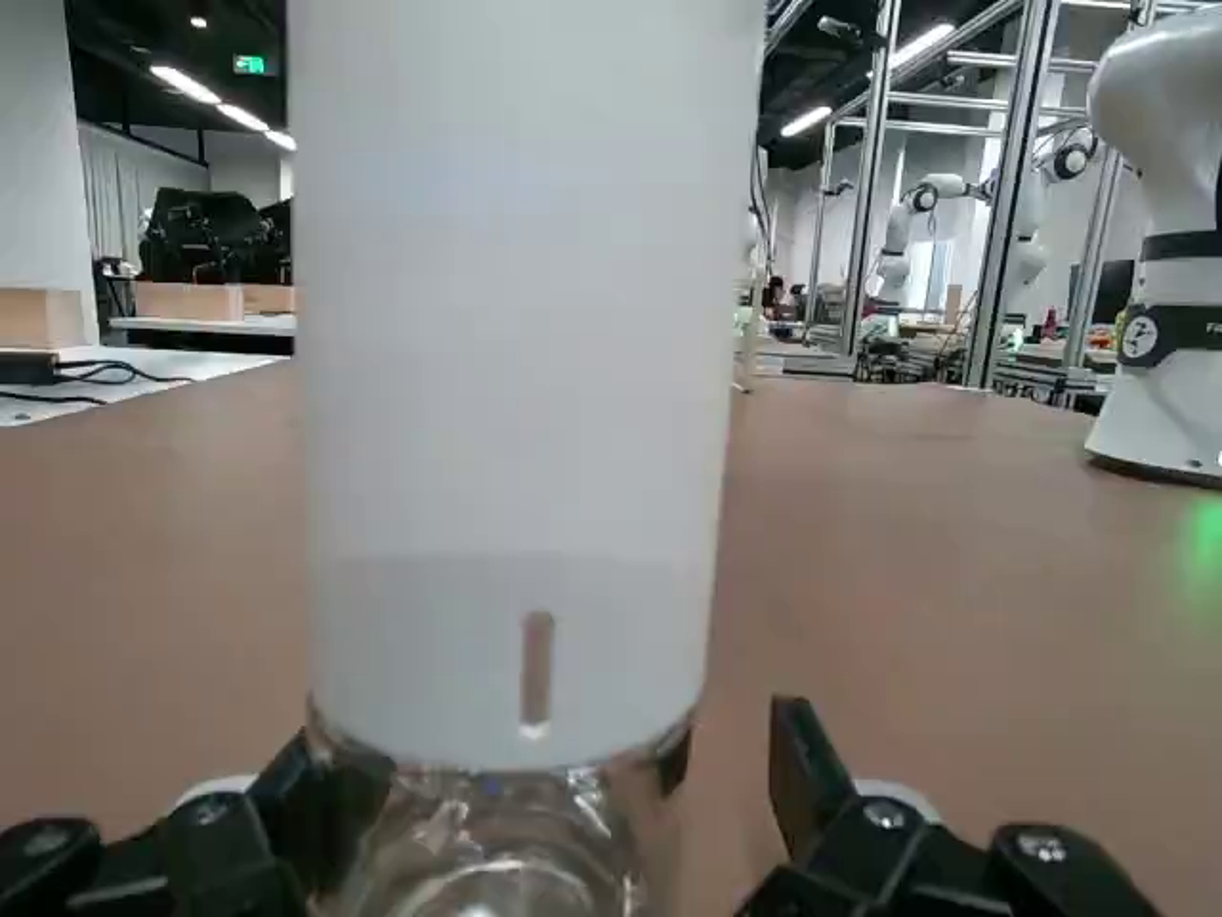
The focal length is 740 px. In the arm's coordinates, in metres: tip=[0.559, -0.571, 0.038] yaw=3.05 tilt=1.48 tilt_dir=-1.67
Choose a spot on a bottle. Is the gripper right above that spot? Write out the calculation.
Bottle: pixel (485, 858)
Spot straight below the gripper: (567, 892)
Gap right in the picture ≈ -0.009 m
Gap up in the picture ≈ -0.052 m (as if seen from straight overhead; perspective puts the point's pixel above the landing spot)
Picture right, in the arm's axes = (cos(yaw), sin(yaw)) = (cos(3.05), sin(3.05)) = (-0.996, 0.091)
Picture up, in the arm's axes = (-sin(yaw), cos(yaw)) = (-0.091, -0.996)
Move = gap right · picture right + gap up · picture up = -0.009 · (-0.996, 0.091) + (-0.052) · (-0.091, -0.996) = (0.014, 0.051) m
Target = tip + move = (0.559, -0.571) + (0.014, 0.051) = (0.573, -0.520) m
Length of the move = √(0.014² + 0.051²) = 0.053 m
Lined up (within 0.02 m)? 0.053 ≥ 0.02, so no
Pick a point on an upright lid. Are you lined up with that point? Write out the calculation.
Upright lid: pixel (518, 342)
Spot straight below the gripper: (567, 892)
Gap right in the picture ≈ -0.005 m
Gap up in the picture ≈ -0.051 m (as if seen from straight overhead; perspective puts the point's pixel above the landing spot)
Picture right, in the arm's axes = (cos(yaw), sin(yaw)) = (cos(3.05), sin(3.05)) = (-0.996, 0.091)
Picture up, in the arm's axes = (-sin(yaw), cos(yaw)) = (-0.091, -0.996)
Move = gap right · picture right + gap up · picture up = -0.005 · (-0.996, 0.091) + (-0.051) · (-0.091, -0.996) = (0.010, 0.050) m
Target = tip + move = (0.559, -0.571) + (0.010, 0.050) = (0.569, -0.521) m
Length of the move = √(0.010² + 0.050²) = 0.051 m
Lined up (within 0.02 m)? 0.051 ≥ 0.02, so no
